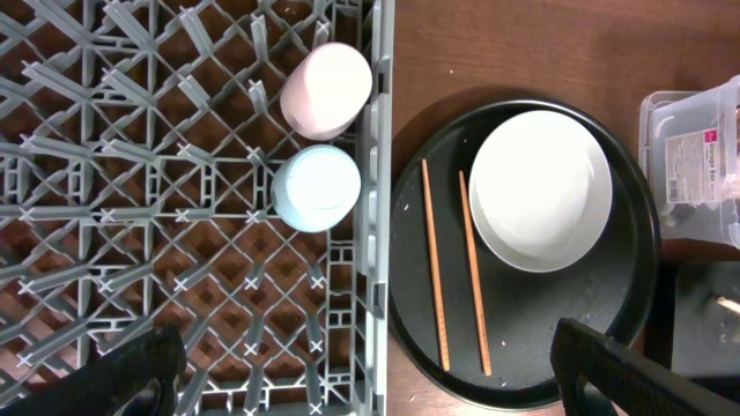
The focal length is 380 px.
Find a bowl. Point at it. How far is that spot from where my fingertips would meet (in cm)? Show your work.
Where the fingertips would meet: pixel (367, 341), depth ≈ 9.5 cm
Bowl: pixel (540, 175), depth ≈ 45.1 cm
Forward = object depth − fingertip depth = 45.1 − 9.5 = 35.6 cm
Right of the fingertips ≈ 20.5 cm
Down from the fingertips ≈ -7.4 cm
Distance = √(forward² + right² + down²) = √(35.6² + 20.5² + (-7.4)²) = 41.7 cm
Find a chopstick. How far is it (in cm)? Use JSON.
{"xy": [424, 172], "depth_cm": 41.9}
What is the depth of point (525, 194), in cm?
44.7
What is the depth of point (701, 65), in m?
0.507
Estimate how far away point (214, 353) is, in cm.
37.7
